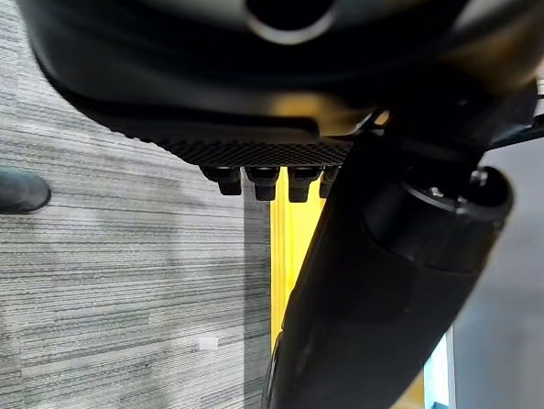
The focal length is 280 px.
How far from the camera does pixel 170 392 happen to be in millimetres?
543

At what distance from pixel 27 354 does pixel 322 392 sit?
568mm

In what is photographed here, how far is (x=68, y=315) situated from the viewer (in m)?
0.472

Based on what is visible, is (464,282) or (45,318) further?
(45,318)

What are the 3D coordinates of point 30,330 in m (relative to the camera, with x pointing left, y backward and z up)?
(0.381, -0.445, -0.200)

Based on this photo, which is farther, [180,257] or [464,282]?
[180,257]

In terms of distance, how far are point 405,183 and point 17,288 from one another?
58.9 cm

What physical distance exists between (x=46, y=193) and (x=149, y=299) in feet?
0.816

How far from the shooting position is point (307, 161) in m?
0.092

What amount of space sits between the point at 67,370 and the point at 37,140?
0.382m

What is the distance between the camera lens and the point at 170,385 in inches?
21.44

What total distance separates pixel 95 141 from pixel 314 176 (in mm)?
503

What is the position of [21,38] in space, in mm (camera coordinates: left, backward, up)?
(405, -477, 267)

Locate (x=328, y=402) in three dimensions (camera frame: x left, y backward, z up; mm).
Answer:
(-17, -78, -58)

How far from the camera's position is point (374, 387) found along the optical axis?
0.075m

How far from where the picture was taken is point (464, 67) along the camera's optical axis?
0.045 metres

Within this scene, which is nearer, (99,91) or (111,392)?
(99,91)

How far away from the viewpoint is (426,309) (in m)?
0.062

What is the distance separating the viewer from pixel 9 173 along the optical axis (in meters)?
0.448

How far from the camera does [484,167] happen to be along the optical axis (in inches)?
2.38

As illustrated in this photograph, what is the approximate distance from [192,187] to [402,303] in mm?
584
